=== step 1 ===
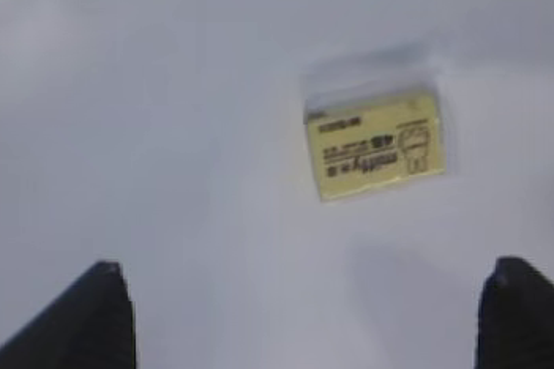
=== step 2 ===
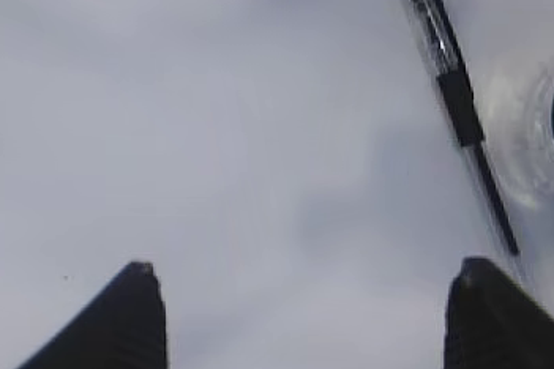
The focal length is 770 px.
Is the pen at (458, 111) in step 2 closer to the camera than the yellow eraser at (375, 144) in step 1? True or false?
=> false
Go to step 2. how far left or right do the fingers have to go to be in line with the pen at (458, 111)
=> 6.6 cm right
